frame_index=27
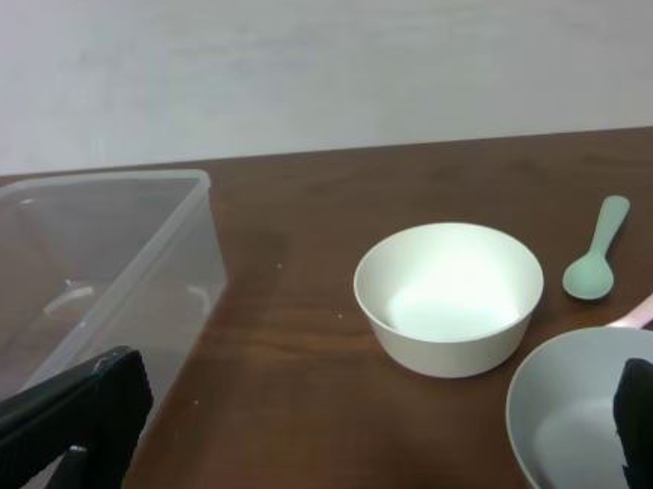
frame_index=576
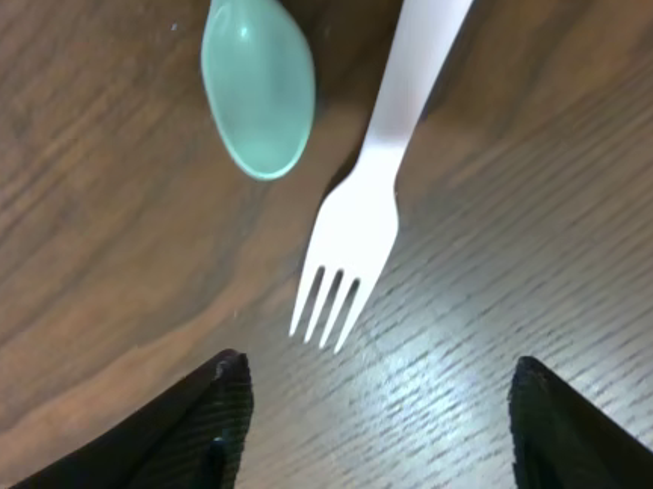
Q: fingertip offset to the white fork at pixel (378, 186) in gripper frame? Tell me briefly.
1 mm right, 15 mm up and 73 mm forward.

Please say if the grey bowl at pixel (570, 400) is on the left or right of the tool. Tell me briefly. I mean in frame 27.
Easy: right.

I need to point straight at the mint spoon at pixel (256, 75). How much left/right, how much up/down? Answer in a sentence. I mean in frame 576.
The move is 35 mm left and 49 mm up.

